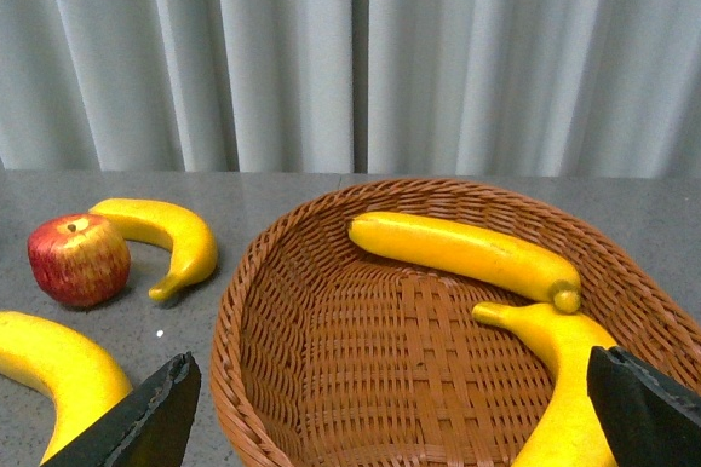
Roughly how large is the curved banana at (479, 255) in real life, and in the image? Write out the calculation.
Actual size ≈ 17.7 cm
Endpoints: (354, 217), (580, 287)
Apparent size = √((580 - 354)² + (287 - 217)²) = 237 px
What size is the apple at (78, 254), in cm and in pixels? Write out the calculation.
Actual size ≈ 7.3 cm
Endpoints: (65, 216), (95, 304)
Apparent size = √((95 - 65)² + (304 - 216)²) = 93 px
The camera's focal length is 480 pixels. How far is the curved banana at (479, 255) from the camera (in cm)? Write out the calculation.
Depth = focal length · actual size / apparent size = 480 · 17.7 / 237 = 35.8 cm
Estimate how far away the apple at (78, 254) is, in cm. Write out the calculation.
Depth = focal length · actual size / apparent size = 480 · 7.3 / 93 = 37.7 cm
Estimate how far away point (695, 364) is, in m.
0.243
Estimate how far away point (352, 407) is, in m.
0.282
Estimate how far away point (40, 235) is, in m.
0.368
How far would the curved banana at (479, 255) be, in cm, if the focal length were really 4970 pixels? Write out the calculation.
Depth = focal length · actual size / apparent size = 4970 · 17.7 / 237 = 371.2 cm
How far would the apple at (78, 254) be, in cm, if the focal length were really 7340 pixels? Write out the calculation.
Depth = focal length · actual size / apparent size = 7340 · 7.3 / 93 = 576.2 cm
